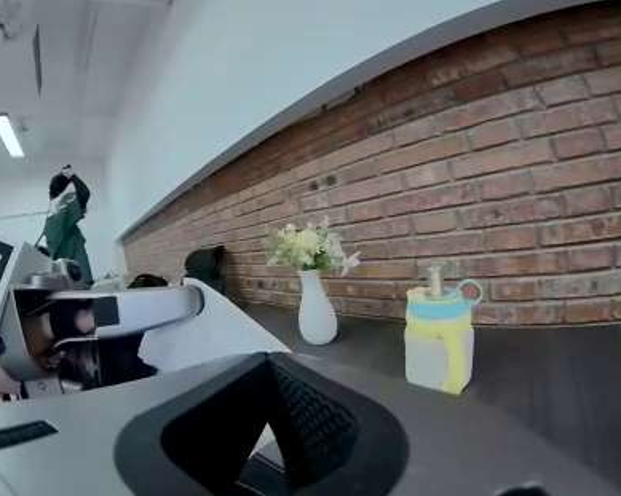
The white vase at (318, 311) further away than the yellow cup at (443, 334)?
Yes.
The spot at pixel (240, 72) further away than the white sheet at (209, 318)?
Yes.
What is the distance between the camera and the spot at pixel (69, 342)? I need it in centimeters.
11.2 centimeters, roughly.
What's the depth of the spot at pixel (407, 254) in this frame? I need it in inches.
Maybe 25.6 inches.
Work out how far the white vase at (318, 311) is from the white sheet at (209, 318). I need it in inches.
~19.1 inches
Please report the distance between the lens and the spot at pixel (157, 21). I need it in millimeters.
Maybe 1158 millimeters.
